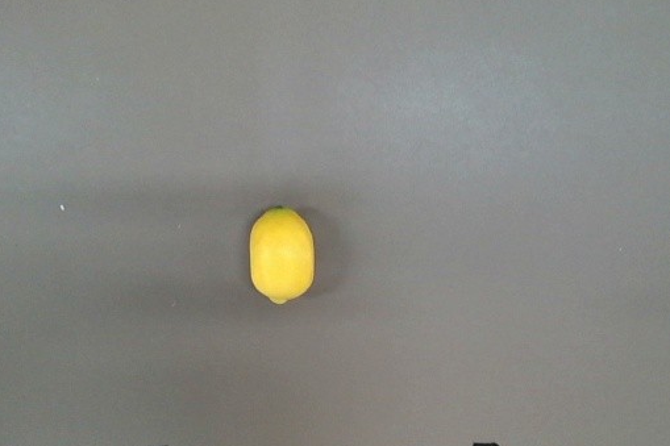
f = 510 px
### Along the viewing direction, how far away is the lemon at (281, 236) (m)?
0.455

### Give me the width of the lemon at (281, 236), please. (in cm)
5.7

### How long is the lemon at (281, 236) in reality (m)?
0.090

